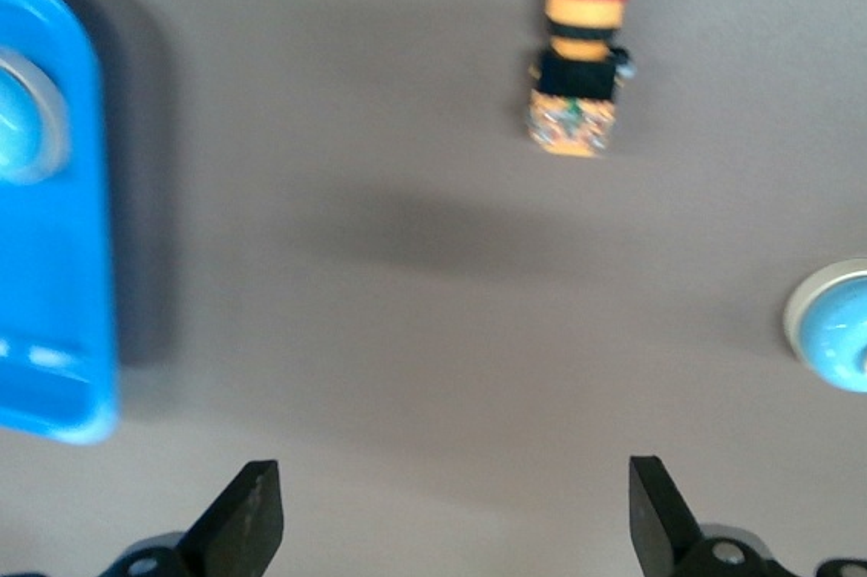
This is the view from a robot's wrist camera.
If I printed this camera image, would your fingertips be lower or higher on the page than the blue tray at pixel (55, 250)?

Lower.

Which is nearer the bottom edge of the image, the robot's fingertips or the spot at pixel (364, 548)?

The spot at pixel (364, 548).

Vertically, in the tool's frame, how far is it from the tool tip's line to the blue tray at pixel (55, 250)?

4.2cm up.

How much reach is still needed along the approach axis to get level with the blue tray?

17.3cm.

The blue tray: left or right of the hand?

Left.

